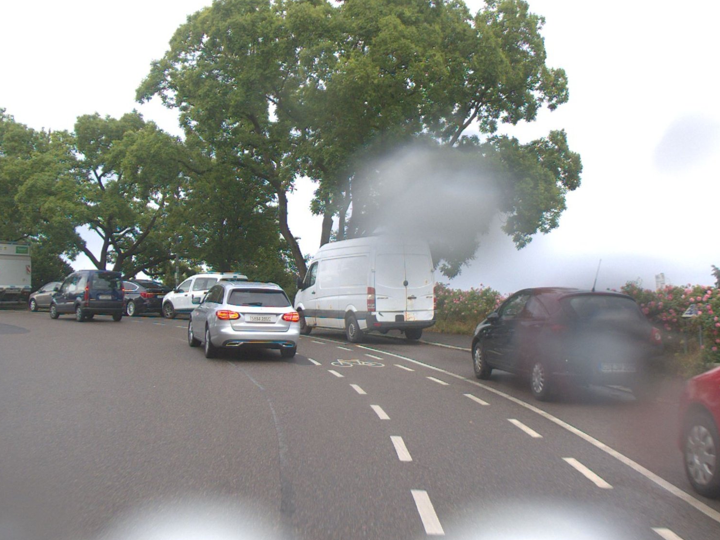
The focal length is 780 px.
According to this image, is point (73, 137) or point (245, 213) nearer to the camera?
point (245, 213)

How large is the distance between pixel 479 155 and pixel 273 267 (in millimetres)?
14406

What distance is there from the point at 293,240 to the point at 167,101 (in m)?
8.15

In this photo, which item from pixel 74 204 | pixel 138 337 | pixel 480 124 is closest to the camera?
pixel 138 337

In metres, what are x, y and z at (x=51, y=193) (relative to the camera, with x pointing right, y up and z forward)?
(-15.62, 3.70, 39.32)

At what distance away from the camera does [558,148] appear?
30.6m

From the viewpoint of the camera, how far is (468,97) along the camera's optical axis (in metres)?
25.6

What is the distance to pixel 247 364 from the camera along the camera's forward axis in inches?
544

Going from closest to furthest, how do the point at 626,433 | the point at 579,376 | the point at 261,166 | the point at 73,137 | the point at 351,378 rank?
the point at 626,433, the point at 579,376, the point at 351,378, the point at 261,166, the point at 73,137

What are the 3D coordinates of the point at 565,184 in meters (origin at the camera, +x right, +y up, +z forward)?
(7.09, 2.79, 26.96)

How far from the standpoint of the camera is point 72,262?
4935 centimetres

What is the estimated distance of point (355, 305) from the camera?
20.0m

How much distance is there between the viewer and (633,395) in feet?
34.1

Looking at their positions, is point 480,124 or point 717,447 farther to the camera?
point 480,124

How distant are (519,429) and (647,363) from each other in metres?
2.86

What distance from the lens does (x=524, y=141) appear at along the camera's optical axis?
3137cm

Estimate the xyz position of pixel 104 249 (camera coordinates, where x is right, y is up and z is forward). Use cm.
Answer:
(-1538, 117, 4681)

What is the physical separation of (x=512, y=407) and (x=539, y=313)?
2.26 meters

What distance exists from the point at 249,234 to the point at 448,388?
2710 cm

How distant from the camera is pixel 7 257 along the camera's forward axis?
40.7m

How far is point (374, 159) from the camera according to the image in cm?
2809

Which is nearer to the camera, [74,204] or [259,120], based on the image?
[259,120]

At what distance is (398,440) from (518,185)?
20401mm
